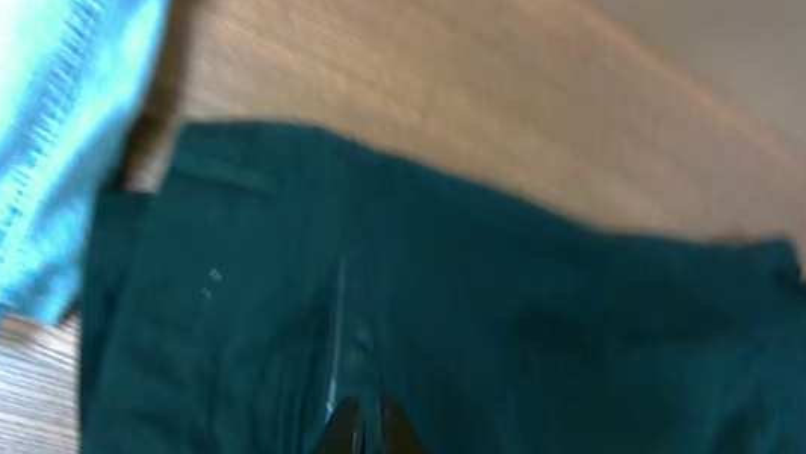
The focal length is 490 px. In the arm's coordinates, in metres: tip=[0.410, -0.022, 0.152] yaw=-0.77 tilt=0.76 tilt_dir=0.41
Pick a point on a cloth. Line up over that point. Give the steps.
Cloth: pixel (324, 276)
Spot straight below the gripper: (256, 382)
Offset right in the picture ≈ 0.036 m
Offset up in the picture ≈ 0.058 m
Picture right, in the arm's axes = (cos(yaw), sin(yaw)) = (cos(-0.77), sin(-0.77)) = (0.718, -0.696)
Picture up, in the arm's axes = (-sin(yaw), cos(yaw)) = (0.696, 0.718)
Move = offset right * picture right + offset up * picture up = 0.036 * (0.718, -0.696) + 0.058 * (0.696, 0.718) = (0.066, 0.017) m
Target = tip + move = (0.410, -0.022) + (0.066, 0.017) = (0.476, -0.005) m
Length of the move = sqrt(0.066^2 + 0.017^2) = 0.068 m
Lined up before the move (within 0.02 m)? 0.068 >= 0.02, so no
